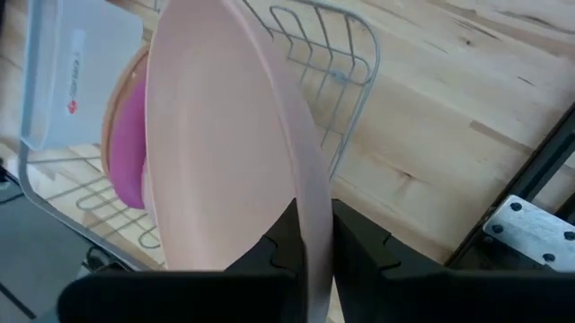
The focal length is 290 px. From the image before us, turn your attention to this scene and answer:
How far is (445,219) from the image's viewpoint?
350mm

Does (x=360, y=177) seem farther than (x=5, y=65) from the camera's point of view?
No

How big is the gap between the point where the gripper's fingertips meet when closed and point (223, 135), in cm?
10.1

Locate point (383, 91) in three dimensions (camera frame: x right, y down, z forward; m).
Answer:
(0.109, -0.088, 0.351)

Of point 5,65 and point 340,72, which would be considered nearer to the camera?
point 340,72

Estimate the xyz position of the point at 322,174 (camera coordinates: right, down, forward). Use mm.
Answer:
(9, 3, 86)

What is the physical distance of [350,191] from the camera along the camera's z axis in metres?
0.38

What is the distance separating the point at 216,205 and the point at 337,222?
0.13 meters

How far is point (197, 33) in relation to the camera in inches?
6.58

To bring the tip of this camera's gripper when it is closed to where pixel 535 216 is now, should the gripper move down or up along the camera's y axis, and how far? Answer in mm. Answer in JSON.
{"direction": "down", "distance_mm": 36}

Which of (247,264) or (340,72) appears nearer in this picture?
(247,264)

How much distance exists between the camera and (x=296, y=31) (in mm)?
374

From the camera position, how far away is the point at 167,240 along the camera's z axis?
0.22 meters

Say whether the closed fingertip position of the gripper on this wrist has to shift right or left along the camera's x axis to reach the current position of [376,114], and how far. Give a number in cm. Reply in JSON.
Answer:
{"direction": "right", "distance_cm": 9.3}

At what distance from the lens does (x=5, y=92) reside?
0.57m

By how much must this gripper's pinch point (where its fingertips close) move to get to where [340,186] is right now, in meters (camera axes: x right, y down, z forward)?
(0.052, 0.011, 0.278)

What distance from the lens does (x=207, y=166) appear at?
0.20 meters

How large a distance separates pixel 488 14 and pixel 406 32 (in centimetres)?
8.1

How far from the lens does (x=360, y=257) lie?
0.232 ft

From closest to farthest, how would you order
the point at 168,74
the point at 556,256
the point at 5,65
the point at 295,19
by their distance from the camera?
the point at 168,74, the point at 556,256, the point at 295,19, the point at 5,65

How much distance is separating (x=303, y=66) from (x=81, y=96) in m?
0.27

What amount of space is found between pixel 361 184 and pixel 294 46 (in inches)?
7.86

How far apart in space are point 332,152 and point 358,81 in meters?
0.09

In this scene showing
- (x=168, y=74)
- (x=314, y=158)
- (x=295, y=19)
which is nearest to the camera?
(x=314, y=158)

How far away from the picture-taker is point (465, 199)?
1.112 feet

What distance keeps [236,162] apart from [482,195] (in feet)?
0.98

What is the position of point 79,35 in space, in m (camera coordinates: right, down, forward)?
(-0.238, -0.144, 0.322)
